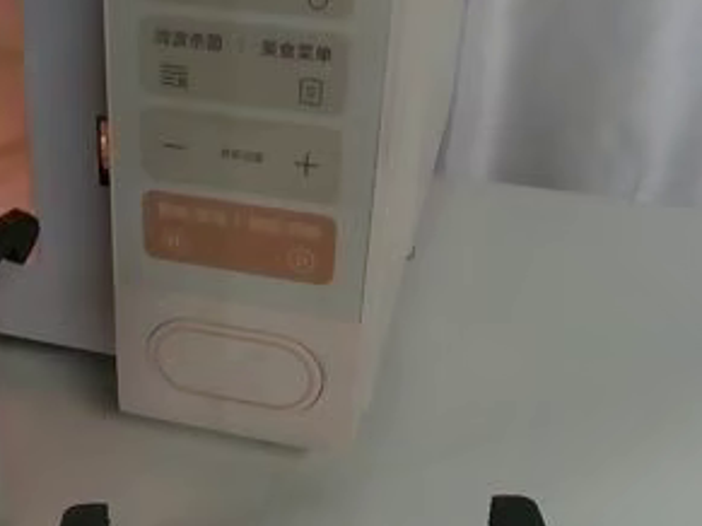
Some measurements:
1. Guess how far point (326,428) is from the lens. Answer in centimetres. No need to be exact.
Roughly 31cm.
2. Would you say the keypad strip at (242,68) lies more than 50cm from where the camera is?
No.
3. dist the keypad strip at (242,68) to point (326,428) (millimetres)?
It comes to 121mm.
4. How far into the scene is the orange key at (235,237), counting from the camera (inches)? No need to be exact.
The orange key at (235,237) sits about 11in away.
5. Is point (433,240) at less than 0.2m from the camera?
No.
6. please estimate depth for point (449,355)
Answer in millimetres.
394mm from the camera.
